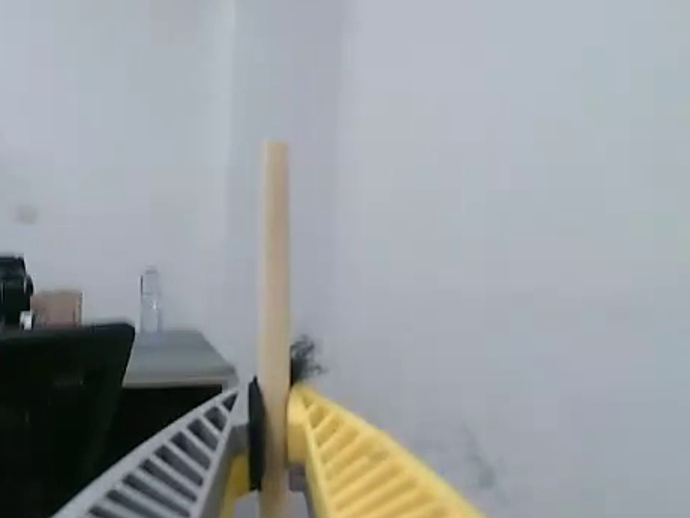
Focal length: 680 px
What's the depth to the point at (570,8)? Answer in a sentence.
Relative to the camera, the point at (570,8) sits at a depth of 3.0 ft.
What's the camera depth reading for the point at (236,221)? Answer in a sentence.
From the lens, the point at (236,221) is about 5.6 ft away.
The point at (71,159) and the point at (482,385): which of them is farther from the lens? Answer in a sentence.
Of the point at (71,159) and the point at (482,385), the one with the larger depth is the point at (71,159).
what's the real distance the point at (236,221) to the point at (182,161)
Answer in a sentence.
The vector from the point at (236,221) to the point at (182,161) has a length of 0.7 ft.
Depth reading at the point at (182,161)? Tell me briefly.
The depth of the point at (182,161) is 5.8 ft.
